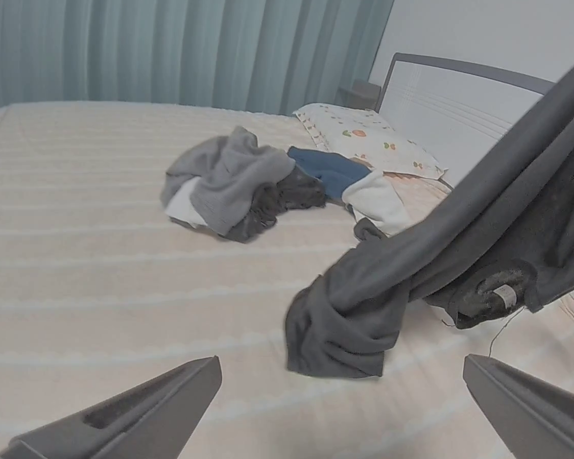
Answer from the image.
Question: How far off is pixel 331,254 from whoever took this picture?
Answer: 45 centimeters

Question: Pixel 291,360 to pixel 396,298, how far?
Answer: 14 centimeters

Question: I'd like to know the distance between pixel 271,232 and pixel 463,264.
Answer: 34 centimeters

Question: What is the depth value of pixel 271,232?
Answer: 48 centimeters

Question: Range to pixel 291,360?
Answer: 28 centimeters

